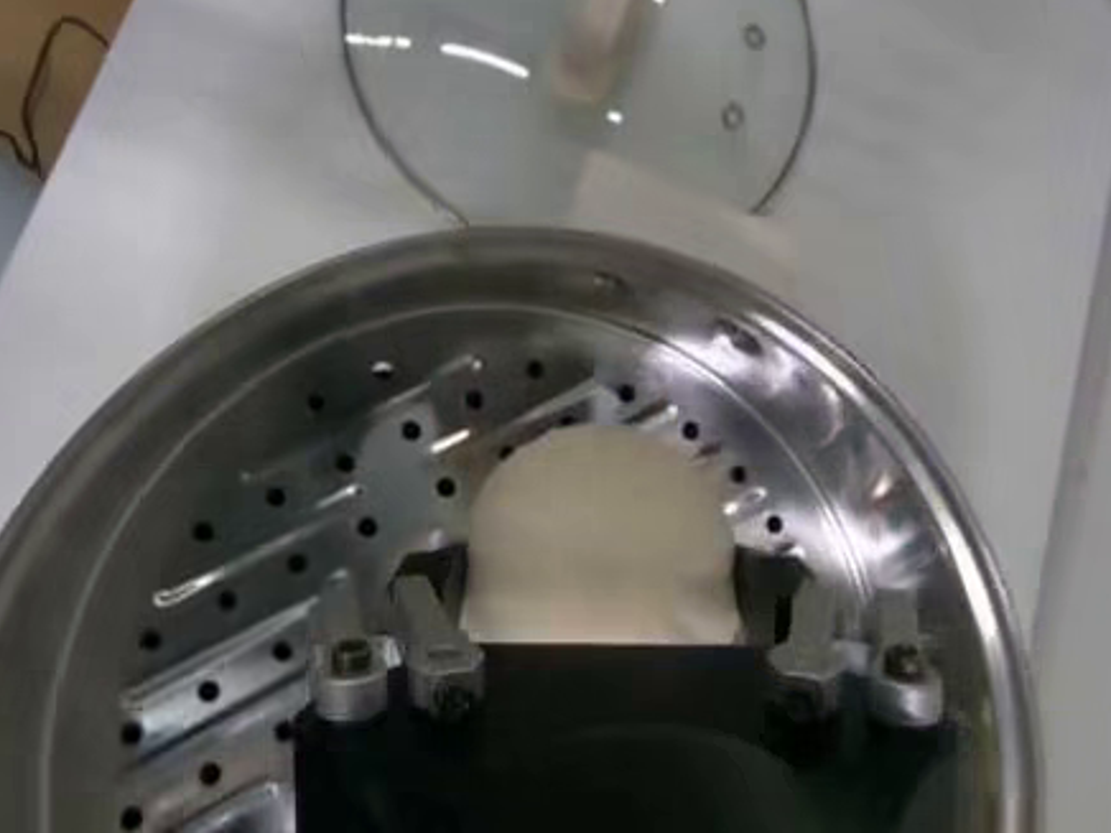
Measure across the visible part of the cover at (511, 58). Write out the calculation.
Real size ≈ 27.4 cm
Endpoints: (347, 58), (814, 58)
Apparent size = 814 - 347 = 467 px
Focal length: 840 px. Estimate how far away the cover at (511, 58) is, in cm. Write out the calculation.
Depth = focal length × real size / apparent size = 840 × 27.4 / 467 = 49.3 cm
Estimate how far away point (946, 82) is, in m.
0.528
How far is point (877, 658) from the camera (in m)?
0.156
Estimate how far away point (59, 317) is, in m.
0.409
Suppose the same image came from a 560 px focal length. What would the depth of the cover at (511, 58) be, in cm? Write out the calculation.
Depth = focal length × real size / apparent size = 560 × 27.4 / 467 = 32.9 cm
